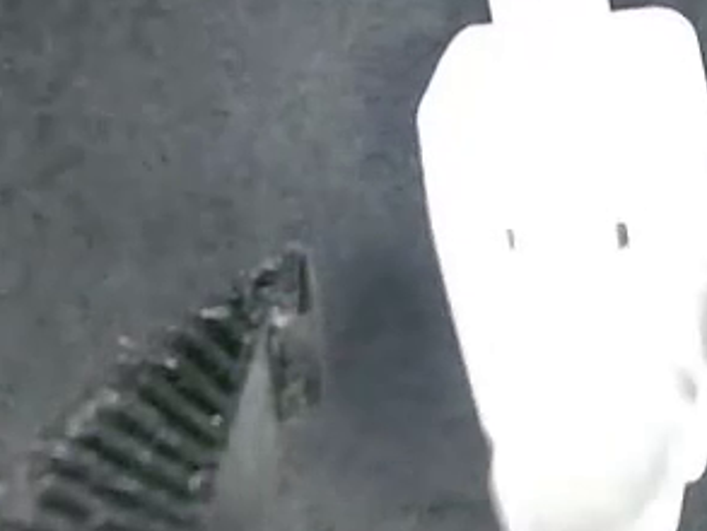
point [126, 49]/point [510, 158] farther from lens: point [126, 49]
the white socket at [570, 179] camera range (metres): 0.114
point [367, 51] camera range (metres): 0.133
